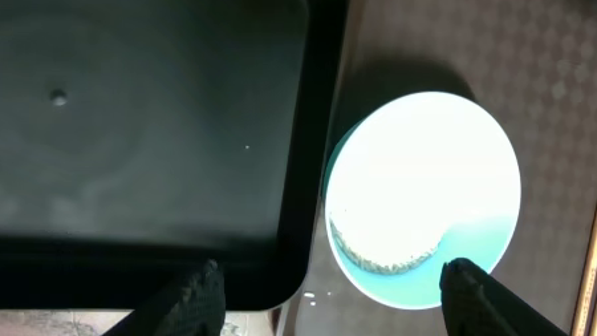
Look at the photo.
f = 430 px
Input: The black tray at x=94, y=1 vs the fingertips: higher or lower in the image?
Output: higher
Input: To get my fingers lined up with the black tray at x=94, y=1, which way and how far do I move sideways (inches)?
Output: 5 inches left
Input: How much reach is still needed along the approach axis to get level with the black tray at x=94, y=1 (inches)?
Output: 6 inches
